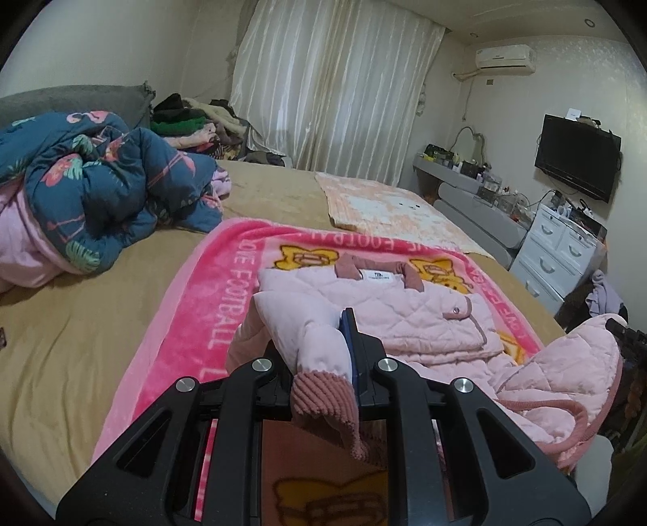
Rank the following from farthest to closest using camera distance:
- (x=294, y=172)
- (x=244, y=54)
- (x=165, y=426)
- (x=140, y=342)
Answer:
(x=244, y=54) → (x=294, y=172) → (x=140, y=342) → (x=165, y=426)

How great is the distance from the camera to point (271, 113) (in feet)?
7.650

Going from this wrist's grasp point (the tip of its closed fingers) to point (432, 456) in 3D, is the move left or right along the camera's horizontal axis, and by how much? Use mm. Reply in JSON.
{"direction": "right", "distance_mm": 25}

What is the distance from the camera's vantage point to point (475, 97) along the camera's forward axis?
6.934ft

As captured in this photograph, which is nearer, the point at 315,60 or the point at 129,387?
the point at 129,387

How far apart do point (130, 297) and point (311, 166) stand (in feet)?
8.187

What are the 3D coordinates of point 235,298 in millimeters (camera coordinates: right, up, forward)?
(-182, -86, 490)

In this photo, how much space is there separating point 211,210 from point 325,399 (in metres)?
0.810

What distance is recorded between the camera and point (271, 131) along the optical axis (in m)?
2.450

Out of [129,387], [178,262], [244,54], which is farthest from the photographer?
[244,54]

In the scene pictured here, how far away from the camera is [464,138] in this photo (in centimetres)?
240.8

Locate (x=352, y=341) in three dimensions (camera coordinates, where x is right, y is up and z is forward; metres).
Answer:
(0.011, -0.032, 0.092)

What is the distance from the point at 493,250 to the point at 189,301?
193.6 cm

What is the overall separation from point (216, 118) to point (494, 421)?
2375 millimetres

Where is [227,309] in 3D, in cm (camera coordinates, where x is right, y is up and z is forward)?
(-19.0, -10.3, 46.0)

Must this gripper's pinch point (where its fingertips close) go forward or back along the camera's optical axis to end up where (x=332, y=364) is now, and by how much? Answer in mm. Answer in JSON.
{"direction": "back", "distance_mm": 55}

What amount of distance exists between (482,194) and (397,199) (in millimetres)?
1254

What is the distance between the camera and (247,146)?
2.376 meters

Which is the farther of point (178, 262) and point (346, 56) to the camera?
point (346, 56)

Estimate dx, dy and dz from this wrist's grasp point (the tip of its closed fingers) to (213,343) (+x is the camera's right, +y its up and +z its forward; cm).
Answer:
(-18.9, -11.3, 24.9)

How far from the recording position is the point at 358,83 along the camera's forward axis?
222.3 cm

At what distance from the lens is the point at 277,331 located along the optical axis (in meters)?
0.092

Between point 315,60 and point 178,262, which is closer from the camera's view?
point 178,262

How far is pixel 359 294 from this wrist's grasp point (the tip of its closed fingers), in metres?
0.330

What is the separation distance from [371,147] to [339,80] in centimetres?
88.3

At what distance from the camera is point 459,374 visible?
0.365 metres

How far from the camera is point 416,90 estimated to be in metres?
2.277
